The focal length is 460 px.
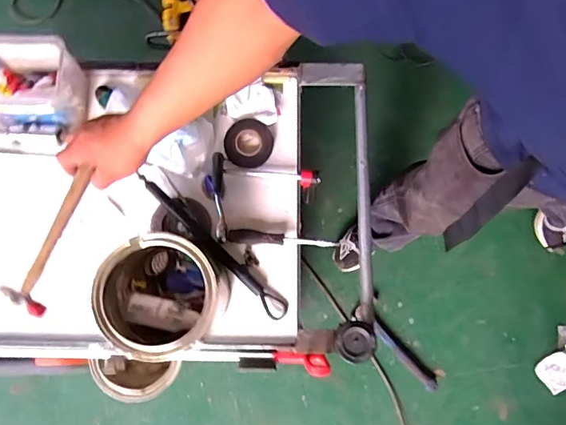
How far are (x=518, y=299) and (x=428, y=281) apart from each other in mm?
285

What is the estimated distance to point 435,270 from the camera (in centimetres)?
139.7

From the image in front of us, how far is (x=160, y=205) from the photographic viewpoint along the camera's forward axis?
0.74 m

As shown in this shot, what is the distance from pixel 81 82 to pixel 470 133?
25.13 inches

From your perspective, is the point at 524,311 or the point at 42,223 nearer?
the point at 42,223

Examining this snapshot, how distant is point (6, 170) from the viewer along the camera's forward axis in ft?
2.56

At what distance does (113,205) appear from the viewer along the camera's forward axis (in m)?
0.75

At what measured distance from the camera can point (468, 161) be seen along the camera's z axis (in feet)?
2.19

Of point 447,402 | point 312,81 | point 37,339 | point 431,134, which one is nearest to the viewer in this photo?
point 37,339

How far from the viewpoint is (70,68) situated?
773 mm

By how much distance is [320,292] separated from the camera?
1411 mm

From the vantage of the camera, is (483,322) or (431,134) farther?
(431,134)

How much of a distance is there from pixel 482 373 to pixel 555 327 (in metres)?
0.28

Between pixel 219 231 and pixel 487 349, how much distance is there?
3.405ft

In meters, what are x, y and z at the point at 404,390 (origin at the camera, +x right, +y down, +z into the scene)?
(0.361, 0.531, 1.327)

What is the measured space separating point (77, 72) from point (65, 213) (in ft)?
0.96

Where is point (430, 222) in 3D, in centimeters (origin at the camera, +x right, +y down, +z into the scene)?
(29.6, 2.3, 92.3)

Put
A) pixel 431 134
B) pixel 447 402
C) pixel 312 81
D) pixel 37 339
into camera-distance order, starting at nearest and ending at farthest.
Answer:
pixel 37 339
pixel 312 81
pixel 447 402
pixel 431 134

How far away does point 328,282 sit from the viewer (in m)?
1.42

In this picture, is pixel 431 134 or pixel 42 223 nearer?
pixel 42 223

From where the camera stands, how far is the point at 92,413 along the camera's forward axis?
1310 mm

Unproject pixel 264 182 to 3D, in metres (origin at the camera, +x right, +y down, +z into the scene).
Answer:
(-0.031, -0.048, 0.761)

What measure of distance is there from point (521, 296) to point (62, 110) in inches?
52.71
